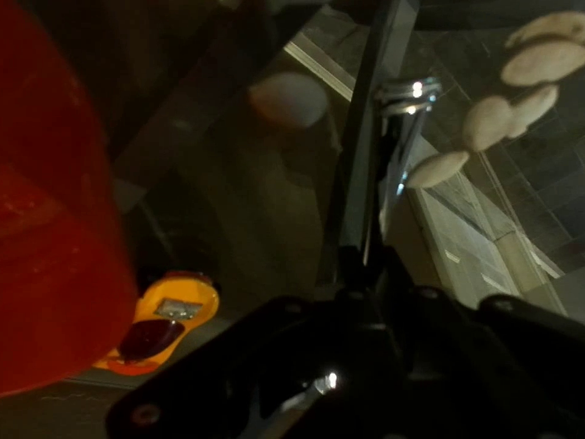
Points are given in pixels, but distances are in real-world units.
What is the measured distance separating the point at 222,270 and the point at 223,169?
6.0 cm

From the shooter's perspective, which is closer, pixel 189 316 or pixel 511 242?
pixel 189 316

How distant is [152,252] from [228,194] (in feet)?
0.14

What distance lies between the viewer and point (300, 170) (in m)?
0.15

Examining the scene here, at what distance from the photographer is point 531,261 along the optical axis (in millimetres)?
210

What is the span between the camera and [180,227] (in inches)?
6.66

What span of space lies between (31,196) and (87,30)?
49 millimetres

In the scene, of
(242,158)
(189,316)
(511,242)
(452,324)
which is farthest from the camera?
(511,242)

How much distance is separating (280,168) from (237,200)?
2.2cm

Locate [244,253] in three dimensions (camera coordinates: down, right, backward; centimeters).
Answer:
(1.4, -2.0, -18.7)

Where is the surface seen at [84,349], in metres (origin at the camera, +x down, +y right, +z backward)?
(0.032, -0.051, -0.109)

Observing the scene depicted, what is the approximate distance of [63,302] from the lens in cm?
11.7

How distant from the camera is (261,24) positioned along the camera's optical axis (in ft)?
0.36

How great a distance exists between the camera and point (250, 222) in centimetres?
17.2

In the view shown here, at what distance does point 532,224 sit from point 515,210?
0.055 ft

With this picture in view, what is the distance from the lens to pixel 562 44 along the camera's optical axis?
0.367 feet

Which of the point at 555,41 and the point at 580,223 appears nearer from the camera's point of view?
the point at 555,41

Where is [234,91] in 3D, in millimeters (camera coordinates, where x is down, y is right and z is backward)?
(-36, -16, -126)

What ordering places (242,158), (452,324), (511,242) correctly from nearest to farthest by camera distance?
1. (452,324)
2. (242,158)
3. (511,242)

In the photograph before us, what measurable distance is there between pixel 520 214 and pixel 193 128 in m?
0.13

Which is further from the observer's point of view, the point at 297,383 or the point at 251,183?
the point at 251,183

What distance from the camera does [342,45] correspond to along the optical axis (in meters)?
0.11

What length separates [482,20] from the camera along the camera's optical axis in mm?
108
